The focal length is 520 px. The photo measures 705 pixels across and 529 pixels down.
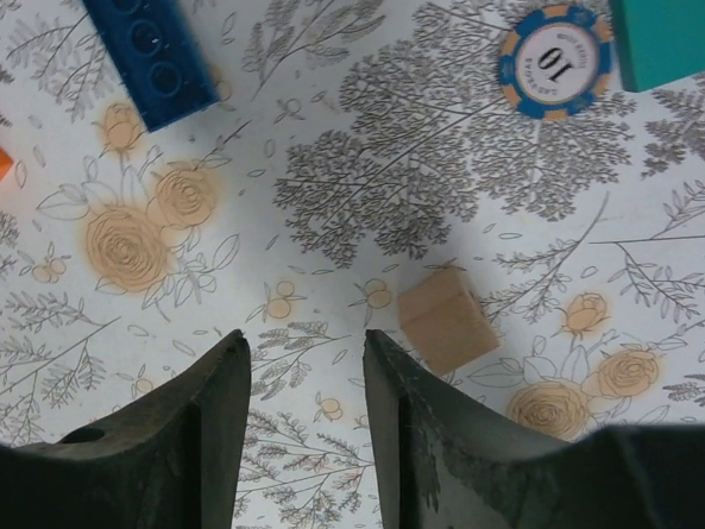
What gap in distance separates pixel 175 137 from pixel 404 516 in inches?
7.19

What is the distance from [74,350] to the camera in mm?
257

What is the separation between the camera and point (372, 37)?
20.0cm

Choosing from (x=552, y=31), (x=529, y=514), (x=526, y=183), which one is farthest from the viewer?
(x=526, y=183)

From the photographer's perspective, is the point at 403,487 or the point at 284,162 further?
the point at 284,162

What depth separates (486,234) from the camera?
0.228 meters

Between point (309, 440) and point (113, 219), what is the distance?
0.495ft

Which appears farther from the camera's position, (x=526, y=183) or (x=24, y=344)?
(x=24, y=344)

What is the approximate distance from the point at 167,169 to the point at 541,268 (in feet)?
0.558

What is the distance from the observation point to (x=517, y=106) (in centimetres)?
20.7

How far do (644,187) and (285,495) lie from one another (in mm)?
236

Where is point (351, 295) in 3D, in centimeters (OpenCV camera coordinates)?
(-0.1, 1.4, 24.0)

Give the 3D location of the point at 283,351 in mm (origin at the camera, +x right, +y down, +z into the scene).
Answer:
(-35, 43, 252)

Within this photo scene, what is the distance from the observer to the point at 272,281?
23.9 cm

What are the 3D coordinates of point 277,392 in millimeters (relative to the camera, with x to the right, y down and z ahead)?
(-39, 66, 262)

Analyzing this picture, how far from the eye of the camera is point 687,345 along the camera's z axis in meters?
0.245

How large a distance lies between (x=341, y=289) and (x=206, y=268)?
2.54 inches

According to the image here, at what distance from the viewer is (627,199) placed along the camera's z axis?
221mm

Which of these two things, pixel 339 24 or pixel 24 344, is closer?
pixel 339 24

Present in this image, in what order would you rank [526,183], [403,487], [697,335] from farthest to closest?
[697,335], [526,183], [403,487]

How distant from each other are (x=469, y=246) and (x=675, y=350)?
0.109 m

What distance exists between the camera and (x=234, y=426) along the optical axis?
11.8cm

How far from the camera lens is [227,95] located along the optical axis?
0.209m
